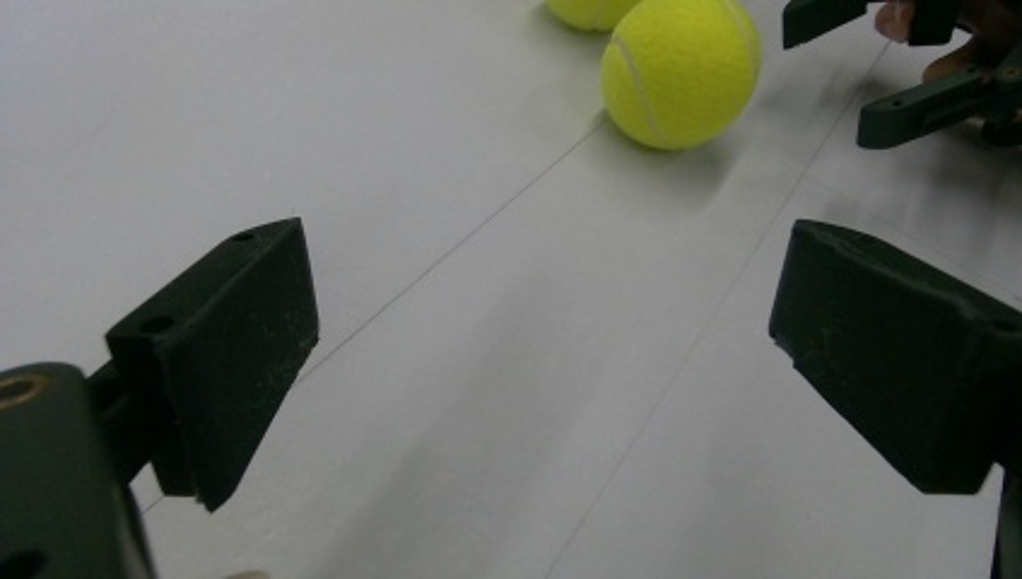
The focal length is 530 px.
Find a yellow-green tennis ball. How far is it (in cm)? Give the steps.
Pixel: (683, 56)
Opposite edges: (603, 74), (758, 74)
Apparent span = 758 - 603 = 155 px
Real span ≈ 6.3 cm
Distance = focal length · real span / apparent span = 530 · 6.3 / 155 = 21.5 cm
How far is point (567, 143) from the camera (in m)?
0.245
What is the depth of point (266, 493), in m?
0.142
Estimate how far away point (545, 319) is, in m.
0.189
